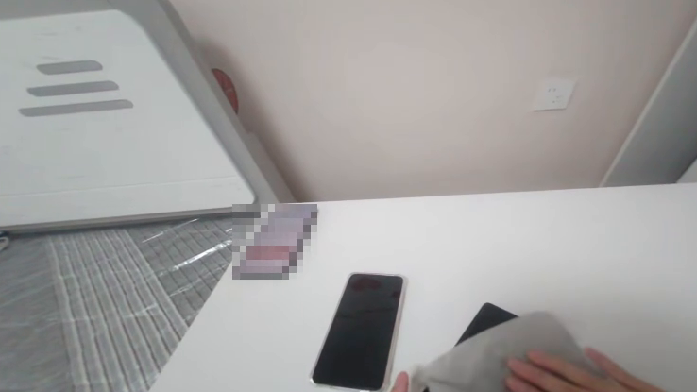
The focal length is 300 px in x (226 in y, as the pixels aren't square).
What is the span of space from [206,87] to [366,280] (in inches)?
21.06

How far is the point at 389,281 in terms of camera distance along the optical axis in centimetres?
36.1

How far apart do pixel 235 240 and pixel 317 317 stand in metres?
0.198

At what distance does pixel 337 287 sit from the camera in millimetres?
379

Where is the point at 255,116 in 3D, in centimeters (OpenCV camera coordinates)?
(-22.4, -26.6, 80.7)

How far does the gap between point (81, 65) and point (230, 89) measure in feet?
0.757

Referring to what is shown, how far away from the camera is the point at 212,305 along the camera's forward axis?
0.406 metres

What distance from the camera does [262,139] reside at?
0.827 metres

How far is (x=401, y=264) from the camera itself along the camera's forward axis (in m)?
0.405

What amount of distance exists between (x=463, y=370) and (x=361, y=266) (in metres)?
0.189

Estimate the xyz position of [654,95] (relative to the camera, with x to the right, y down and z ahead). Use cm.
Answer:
(73.9, -32.6, 59.6)

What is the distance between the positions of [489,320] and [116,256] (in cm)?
87.2

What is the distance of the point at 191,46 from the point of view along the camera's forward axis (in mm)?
558

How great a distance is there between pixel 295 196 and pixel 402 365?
73.3cm

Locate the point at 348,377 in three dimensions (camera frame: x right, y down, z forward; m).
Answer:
(0.003, 0.223, 0.284)

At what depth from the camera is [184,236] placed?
0.835 m

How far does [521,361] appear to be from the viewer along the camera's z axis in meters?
0.247

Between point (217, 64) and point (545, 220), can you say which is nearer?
point (545, 220)

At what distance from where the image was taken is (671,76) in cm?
54.8
